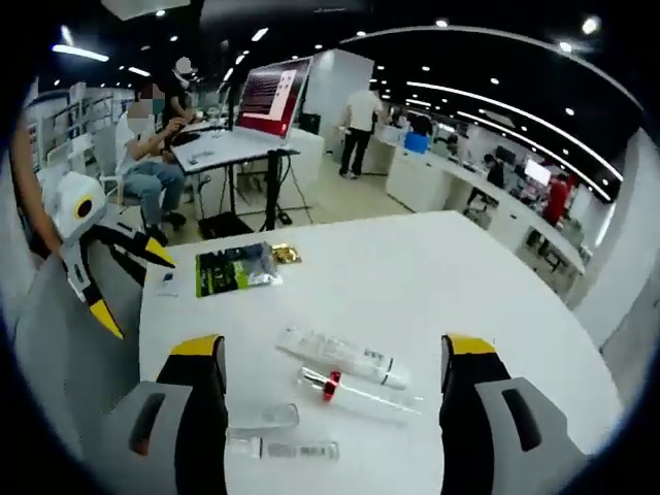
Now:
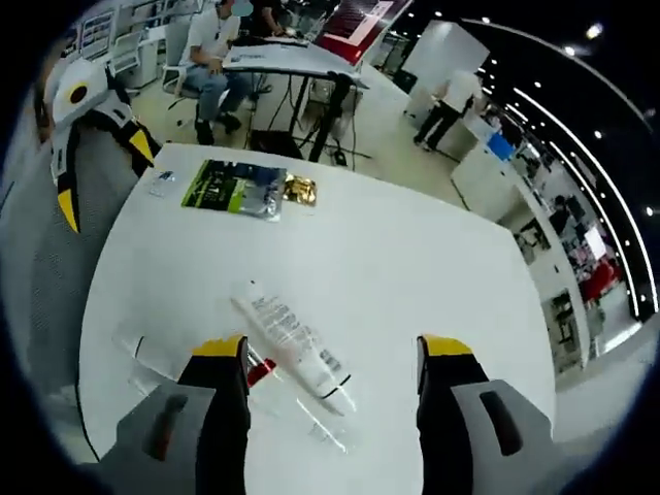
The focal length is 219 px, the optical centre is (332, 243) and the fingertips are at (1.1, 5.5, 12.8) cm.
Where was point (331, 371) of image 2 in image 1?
[377, 364]
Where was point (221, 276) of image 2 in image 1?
[262, 336]
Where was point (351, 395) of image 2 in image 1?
[401, 372]
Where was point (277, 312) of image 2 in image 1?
[320, 341]
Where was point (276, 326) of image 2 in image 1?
[326, 348]
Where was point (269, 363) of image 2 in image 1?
[334, 375]
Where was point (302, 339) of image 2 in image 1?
[348, 349]
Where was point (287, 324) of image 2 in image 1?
[332, 344]
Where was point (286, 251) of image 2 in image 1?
[300, 300]
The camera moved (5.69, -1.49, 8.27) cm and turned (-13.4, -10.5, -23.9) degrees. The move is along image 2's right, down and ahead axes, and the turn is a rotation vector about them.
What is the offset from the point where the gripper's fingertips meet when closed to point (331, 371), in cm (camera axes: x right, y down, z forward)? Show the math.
Match in image 1: (377, 364)
Lens distortion: noticeable, but triangulation still works here
Without the rotation = (377, 364) rotated by (13.4, 10.5, 23.9) degrees = (372, 323)
Disparity in y = 323 - 371 = -48 px
Pixels from centre = 323 - 243 = 80 px
Depth = (focal length * move down - pixels from centre * move ahead) / disparity = (219 * (-1.49) - 80 * 8.27) / (-48) = (-326.31 - 661.6) / (-48) = -987.91 / (-48) = 20.6 cm
Right of the camera ≈ -0.1 cm
Down from the camera ≈ 13.8 cm
Offset = (right, down, depth) - fingertips = (-0.1, 13.8, 20.6) - (1.1, 5.5, 12.8) = (-1.2, 8.3, 7.8) cm
Between the fingers? no
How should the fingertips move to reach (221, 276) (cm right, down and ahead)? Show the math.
Match in image 1: (262, 336)
Lens distortion: small
Without the rotation = (262, 336) rotated by (13.4, 10.5, 23.9) degrees = (288, 254)
Disparity in x = 288 - 221 = 67 px
Pixels from centre = 288 - 332 = -44 px
Depth = (focal length * move right - pixels from centre * move ahead) / disparity = (219 * 5.69 - (-44) * 8.27) / 67 = (1246.11 - (-363.88)) / 67 = 1609.99 / 67 = 24.0 cm
Right of the camera ≈ -13.5 cm
Down from the camera ≈ 4.1 cm
Offset = (right, down, depth) - fingertips = (-13.5, 4.1, 24.0) - (1.1, 5.5, 12.8) = (-14.6, -1.4, 11.2) cm
Between the fingers? no
